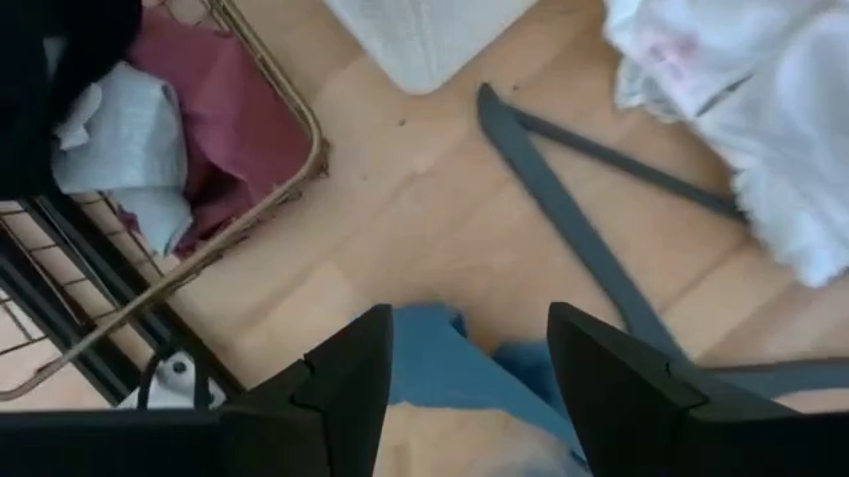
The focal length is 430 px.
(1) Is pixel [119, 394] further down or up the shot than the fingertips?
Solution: down
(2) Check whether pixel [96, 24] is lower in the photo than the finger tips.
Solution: no
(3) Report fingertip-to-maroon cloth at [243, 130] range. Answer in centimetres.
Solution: 19.7
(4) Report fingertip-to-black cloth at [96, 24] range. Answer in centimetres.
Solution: 27.5
